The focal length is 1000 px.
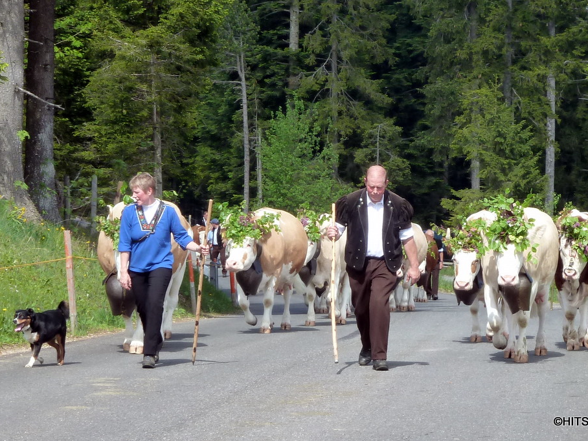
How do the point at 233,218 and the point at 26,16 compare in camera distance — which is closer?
the point at 233,218

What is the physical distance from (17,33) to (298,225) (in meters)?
7.11

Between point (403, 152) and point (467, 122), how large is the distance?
922cm

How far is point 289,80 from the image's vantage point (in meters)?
54.9

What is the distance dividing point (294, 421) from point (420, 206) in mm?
52236

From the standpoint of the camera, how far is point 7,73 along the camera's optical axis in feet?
65.7

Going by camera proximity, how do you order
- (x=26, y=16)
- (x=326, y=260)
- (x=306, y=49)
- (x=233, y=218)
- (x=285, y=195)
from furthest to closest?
(x=306, y=49), (x=285, y=195), (x=26, y=16), (x=326, y=260), (x=233, y=218)

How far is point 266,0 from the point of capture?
2265 inches

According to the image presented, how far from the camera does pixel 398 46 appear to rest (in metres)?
59.8

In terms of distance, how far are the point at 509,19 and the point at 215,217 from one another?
3610cm

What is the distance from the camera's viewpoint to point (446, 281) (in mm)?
39206

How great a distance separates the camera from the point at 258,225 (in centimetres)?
1607

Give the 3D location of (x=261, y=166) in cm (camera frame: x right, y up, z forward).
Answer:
(-158, 266, 4931)

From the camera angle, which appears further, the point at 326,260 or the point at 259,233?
the point at 326,260

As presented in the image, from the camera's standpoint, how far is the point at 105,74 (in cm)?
2561

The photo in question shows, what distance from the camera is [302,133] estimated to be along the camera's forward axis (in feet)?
150

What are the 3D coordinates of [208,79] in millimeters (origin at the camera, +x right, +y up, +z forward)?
(-2412, 3970, 28065)

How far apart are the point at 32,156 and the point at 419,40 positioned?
3917cm

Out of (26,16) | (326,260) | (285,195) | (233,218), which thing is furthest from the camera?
(285,195)

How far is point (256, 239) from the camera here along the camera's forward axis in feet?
52.0

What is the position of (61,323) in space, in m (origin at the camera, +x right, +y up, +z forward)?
(-2.59, -1.14, 11.11)

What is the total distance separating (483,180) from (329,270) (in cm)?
2920

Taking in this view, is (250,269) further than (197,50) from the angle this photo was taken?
No
